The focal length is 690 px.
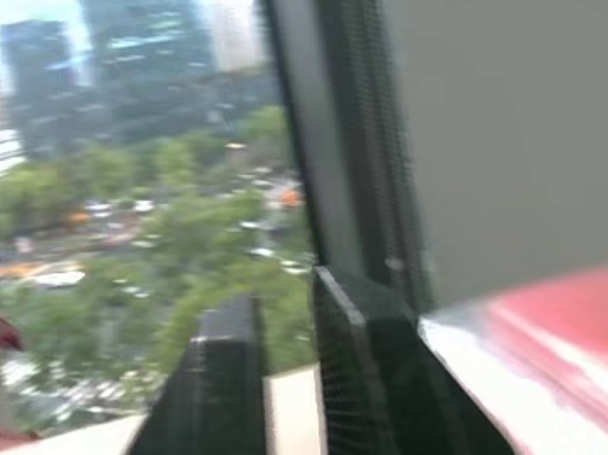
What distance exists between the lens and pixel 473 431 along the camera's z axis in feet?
0.22

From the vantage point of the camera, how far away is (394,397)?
0.221ft

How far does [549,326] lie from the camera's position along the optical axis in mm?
336

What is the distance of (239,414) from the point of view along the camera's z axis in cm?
6.4
